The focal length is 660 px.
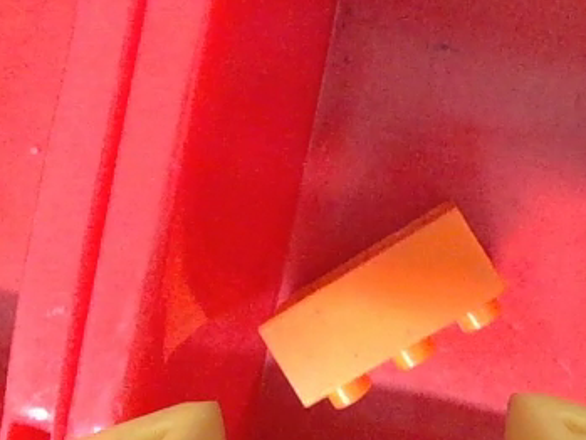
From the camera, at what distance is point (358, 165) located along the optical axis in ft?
0.526

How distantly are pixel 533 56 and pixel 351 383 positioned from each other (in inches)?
3.38

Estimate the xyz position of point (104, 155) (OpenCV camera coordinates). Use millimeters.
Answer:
(-26, -9, 93)

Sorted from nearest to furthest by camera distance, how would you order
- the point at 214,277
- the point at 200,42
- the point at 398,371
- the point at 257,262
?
1. the point at 200,42
2. the point at 214,277
3. the point at 257,262
4. the point at 398,371

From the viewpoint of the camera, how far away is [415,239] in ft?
0.421

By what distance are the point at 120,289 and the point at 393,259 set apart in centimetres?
5.6

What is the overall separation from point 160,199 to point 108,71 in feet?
0.062

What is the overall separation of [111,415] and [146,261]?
0.022 metres

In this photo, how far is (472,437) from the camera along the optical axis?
16.1 centimetres

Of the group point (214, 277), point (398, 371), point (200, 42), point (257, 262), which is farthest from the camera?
point (398, 371)

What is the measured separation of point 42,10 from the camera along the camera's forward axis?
0.176 metres

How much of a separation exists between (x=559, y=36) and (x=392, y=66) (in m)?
0.040

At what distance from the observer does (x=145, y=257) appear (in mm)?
93

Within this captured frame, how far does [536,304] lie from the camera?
0.155 metres

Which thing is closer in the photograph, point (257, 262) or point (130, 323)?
point (130, 323)

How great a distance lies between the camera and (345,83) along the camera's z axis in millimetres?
159

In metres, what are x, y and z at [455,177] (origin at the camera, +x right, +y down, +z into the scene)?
(0.039, -0.010, 0.156)

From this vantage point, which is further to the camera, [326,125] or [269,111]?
[326,125]

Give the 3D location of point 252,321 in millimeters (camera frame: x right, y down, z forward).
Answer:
(-9, 22, 148)

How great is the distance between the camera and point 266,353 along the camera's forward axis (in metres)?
0.169

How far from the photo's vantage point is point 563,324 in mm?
154

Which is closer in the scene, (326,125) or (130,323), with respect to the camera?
(130,323)
